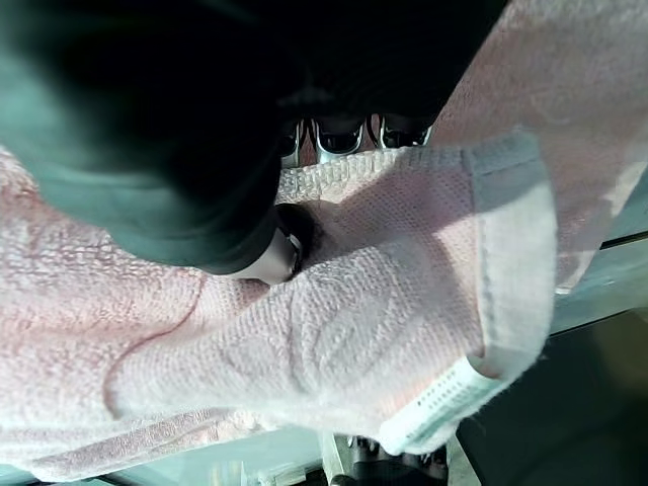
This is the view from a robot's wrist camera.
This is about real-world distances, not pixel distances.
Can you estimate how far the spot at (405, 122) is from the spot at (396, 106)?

0.8 cm.

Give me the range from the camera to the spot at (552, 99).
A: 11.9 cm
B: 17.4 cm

B: 17.4 cm

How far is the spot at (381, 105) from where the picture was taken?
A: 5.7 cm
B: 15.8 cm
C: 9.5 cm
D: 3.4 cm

C: 9.5 cm

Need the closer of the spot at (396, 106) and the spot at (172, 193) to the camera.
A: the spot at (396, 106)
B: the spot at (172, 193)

B: the spot at (172, 193)

